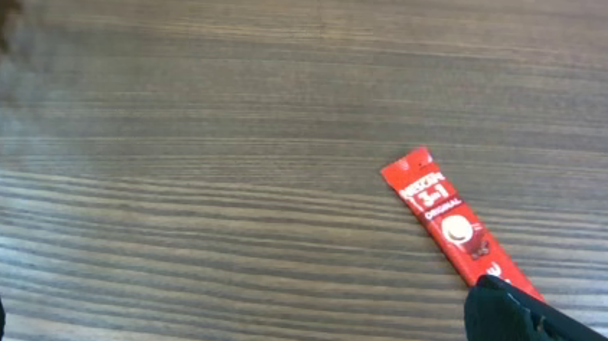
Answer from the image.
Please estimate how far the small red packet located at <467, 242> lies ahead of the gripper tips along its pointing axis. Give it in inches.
Around 5.5 inches.
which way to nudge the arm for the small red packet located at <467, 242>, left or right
Right.
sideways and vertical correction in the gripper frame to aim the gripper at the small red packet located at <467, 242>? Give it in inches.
Right: 5.2 inches, then down: 3.9 inches.
